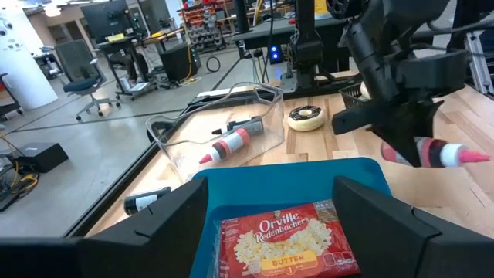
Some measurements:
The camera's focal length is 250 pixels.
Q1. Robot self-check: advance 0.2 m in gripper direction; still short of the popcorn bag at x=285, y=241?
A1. Nope

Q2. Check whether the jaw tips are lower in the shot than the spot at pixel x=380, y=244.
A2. Nope

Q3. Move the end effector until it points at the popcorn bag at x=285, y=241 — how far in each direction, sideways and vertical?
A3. 0.033 m right / 0.159 m down

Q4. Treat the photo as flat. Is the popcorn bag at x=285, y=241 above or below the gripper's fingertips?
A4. Below

